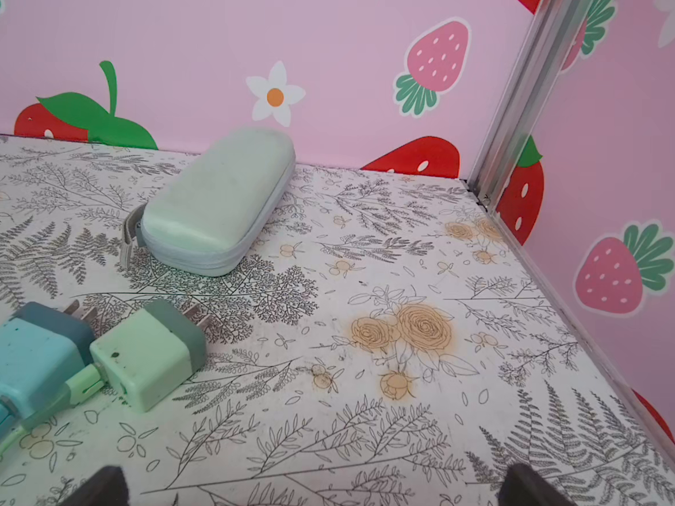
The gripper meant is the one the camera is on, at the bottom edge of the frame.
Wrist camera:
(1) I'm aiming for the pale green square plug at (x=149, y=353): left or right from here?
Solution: left
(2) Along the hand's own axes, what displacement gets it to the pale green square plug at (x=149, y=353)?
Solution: 0.081 m left, 0.036 m down, 0.096 m forward
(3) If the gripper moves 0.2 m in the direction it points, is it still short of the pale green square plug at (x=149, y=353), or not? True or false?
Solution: false
